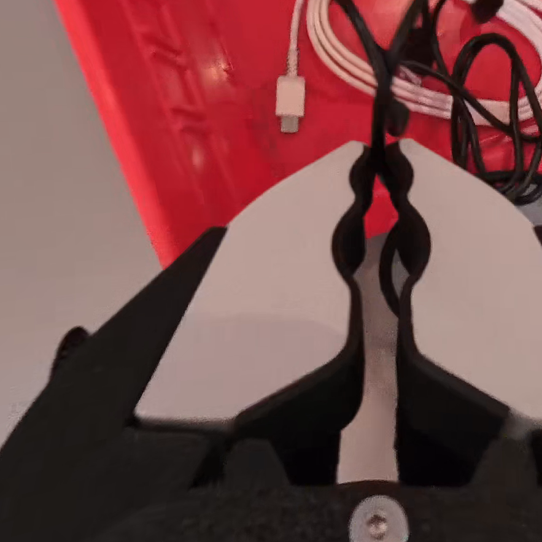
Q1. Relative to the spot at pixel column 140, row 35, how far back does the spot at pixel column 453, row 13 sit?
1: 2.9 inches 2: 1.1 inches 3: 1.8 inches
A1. 3

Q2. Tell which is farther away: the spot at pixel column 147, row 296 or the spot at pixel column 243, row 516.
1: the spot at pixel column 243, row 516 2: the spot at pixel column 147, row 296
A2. 2

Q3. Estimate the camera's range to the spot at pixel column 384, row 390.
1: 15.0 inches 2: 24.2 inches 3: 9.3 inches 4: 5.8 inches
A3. 3

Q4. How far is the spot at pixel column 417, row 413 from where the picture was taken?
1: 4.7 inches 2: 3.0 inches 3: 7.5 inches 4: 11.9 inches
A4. 2

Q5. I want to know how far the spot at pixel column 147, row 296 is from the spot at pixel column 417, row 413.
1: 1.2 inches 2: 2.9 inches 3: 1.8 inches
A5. 3

